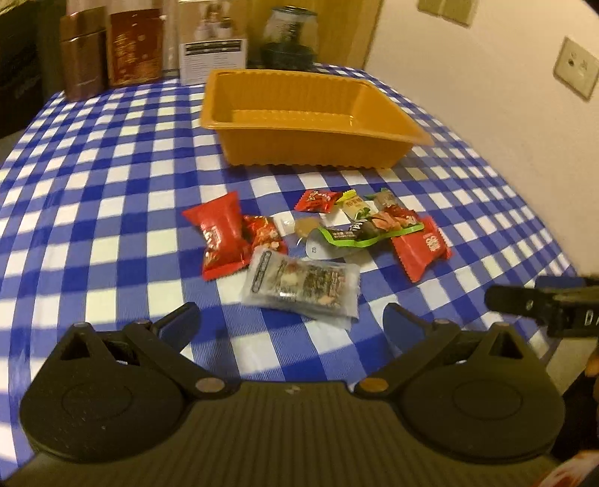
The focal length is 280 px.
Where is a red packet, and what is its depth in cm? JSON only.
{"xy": [227, 254], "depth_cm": 20.9}
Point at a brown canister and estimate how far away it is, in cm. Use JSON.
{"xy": [88, 83], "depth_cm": 37.7}
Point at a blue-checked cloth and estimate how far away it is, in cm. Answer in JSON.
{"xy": [98, 244], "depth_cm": 20.7}
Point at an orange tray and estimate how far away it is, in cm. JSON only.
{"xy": [310, 136], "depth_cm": 27.5}
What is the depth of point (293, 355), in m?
0.18
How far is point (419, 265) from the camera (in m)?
0.22
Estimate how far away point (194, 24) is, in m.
0.38
